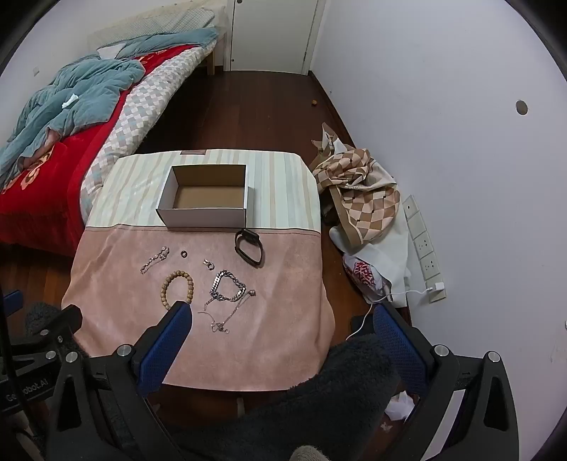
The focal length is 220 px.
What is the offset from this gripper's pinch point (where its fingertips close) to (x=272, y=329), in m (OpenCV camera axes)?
(-0.019, 0.120, 0.238)

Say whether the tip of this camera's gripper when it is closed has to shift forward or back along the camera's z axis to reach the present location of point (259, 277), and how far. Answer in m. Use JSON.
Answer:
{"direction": "forward", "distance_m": 0.279}

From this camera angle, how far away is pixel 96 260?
0.352 meters

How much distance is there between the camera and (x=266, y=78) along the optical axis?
1.763m

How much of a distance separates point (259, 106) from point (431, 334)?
70.20 inches

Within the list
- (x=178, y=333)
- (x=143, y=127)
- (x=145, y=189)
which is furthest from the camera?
(x=143, y=127)

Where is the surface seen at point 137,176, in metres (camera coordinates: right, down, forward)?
(-0.389, -0.175, 0.475)

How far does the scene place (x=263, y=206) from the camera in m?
0.484

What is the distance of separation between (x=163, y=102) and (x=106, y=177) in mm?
474

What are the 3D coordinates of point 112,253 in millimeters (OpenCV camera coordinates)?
(-374, 28, 373)

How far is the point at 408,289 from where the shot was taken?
2.569 feet

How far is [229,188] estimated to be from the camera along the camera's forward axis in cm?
49.2

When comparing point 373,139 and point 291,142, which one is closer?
point 373,139

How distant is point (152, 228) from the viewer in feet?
1.372

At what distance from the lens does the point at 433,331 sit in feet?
2.070

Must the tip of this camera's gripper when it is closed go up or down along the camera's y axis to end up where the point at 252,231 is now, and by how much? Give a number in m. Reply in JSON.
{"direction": "up", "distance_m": 0.056}

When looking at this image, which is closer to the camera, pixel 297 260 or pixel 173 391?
pixel 297 260

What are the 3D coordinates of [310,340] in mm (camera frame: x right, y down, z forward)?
(51, 180, 366)

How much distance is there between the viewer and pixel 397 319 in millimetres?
86

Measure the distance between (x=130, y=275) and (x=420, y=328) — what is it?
0.979 m

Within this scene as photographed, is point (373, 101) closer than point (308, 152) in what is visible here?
Yes

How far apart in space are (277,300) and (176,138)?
1289 millimetres

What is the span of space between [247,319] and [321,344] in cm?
14.8

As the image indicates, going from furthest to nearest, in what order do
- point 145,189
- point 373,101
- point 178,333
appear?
point 373,101 > point 145,189 > point 178,333

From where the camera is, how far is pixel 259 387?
314 mm

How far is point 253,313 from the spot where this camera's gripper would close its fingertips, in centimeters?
26.9

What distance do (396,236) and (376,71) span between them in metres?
0.919
